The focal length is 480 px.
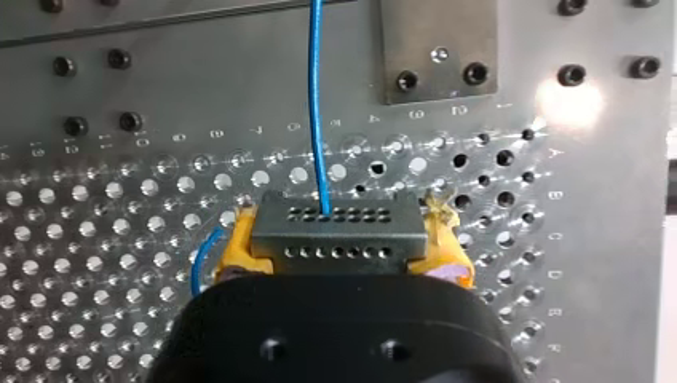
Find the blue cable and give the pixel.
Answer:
(315,96)

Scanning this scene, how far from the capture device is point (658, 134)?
0.726 ft

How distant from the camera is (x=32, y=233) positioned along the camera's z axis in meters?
0.264

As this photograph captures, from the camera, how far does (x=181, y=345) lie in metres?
0.076

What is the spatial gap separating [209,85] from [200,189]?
5.3 cm

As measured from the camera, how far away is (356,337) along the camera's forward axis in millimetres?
77

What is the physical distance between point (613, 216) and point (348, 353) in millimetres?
209

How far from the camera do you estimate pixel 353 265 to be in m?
0.121

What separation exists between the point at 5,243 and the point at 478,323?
0.914 feet

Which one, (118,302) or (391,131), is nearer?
(391,131)

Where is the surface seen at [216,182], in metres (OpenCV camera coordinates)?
(-0.064, -0.011, 0.247)

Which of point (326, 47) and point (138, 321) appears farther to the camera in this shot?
point (138, 321)

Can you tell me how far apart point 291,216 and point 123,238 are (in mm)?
170

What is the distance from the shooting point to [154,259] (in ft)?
0.854

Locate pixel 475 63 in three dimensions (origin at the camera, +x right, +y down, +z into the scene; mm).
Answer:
(60, -63, 214)

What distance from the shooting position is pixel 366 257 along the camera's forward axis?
0.119 metres

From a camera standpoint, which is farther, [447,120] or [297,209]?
[447,120]

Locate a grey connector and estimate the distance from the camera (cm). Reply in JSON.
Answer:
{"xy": [336, 227], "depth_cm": 12.0}

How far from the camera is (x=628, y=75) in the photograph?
21.5cm
